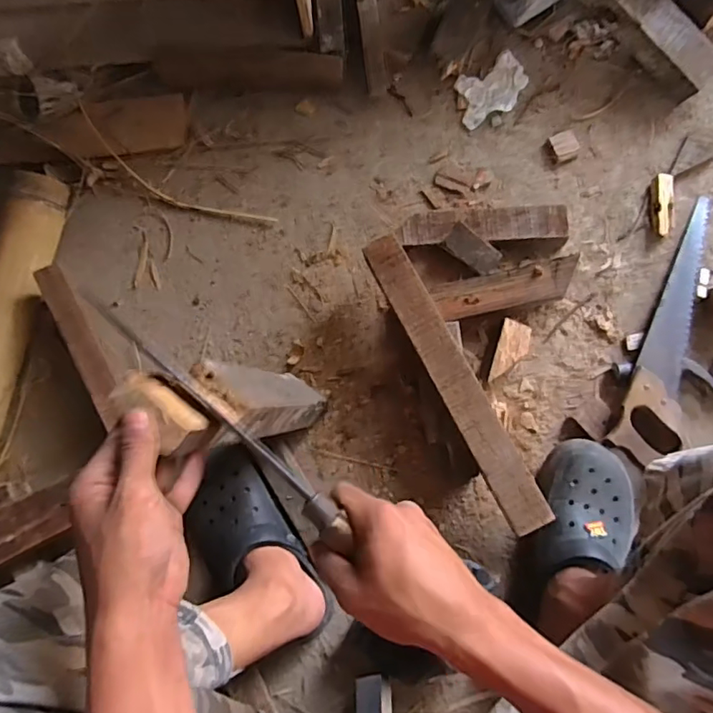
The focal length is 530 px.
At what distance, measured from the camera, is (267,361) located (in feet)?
2.581

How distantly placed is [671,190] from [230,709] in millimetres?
829

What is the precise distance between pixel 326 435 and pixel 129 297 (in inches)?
14.20

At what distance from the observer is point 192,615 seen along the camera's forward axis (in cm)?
49.4

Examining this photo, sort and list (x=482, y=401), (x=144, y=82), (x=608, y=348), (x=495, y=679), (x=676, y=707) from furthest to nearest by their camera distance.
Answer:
(x=144, y=82) → (x=608, y=348) → (x=482, y=401) → (x=676, y=707) → (x=495, y=679)

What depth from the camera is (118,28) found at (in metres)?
0.867

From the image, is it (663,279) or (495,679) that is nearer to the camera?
(495,679)

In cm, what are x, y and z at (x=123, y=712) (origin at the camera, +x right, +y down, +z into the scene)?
(-12.6, 19.2, 28.7)

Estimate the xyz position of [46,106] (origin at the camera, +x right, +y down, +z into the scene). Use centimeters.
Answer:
(-51.4, -41.4, 88.0)

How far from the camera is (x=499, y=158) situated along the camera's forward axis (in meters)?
0.819

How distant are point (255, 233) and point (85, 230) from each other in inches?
10.53

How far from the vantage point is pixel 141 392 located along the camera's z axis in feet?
1.170

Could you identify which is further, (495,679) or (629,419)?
(629,419)

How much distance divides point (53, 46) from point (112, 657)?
94.7cm

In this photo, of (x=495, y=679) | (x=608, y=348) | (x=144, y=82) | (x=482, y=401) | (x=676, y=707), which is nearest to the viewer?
(x=495, y=679)

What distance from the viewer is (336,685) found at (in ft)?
2.262

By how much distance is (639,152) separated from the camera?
2.599 ft

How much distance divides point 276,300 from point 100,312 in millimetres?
251

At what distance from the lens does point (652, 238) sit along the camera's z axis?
77.3 cm

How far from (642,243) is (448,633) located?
26.64 inches

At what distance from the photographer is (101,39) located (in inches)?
34.14

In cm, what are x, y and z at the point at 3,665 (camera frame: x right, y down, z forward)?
(-23.5, 20.6, 35.4)

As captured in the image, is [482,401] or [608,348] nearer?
[482,401]
